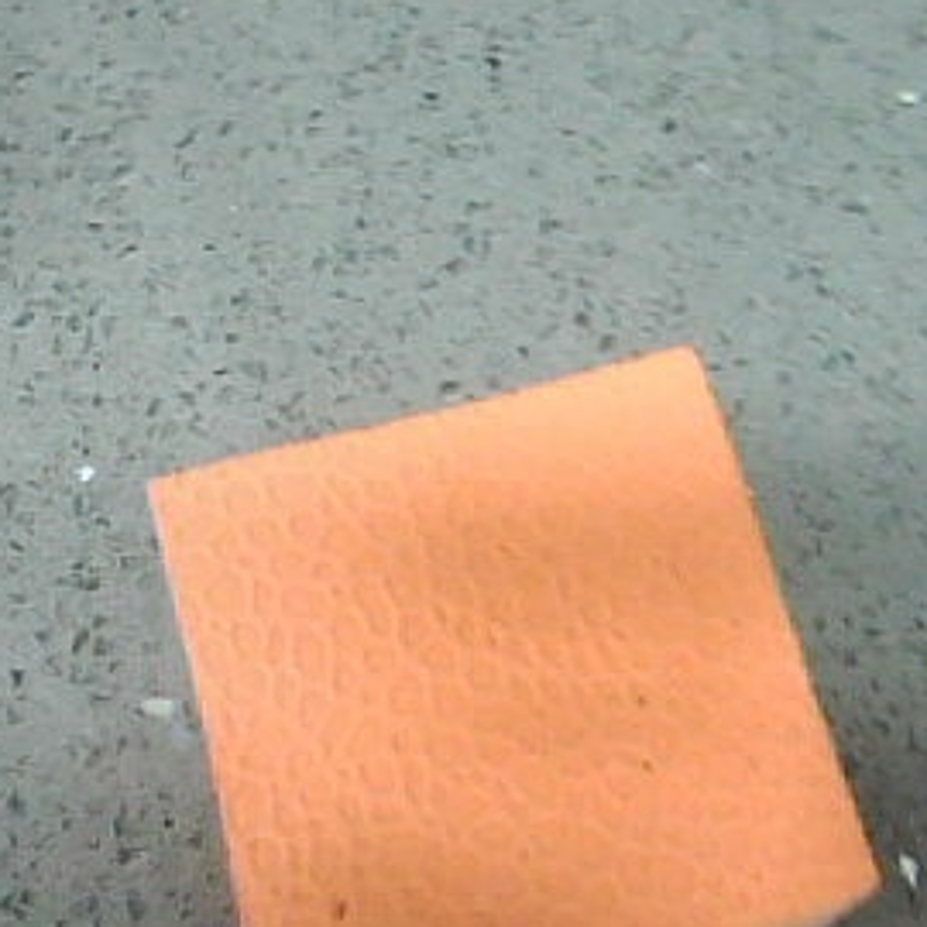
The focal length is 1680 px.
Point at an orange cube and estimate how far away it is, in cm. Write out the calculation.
Position in the image: (530, 784)
Edges: (220, 793), (797, 639)
Size in the image = √((797 - 220)² + (793 - 639)²) = 597 px
Real size ≈ 5.7 cm
Distance = focal length · real size / size in the image = 1680 · 5.7 / 597 = 16.0 cm
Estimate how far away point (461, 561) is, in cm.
16.7
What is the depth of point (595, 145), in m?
0.256
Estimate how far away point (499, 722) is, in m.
0.161
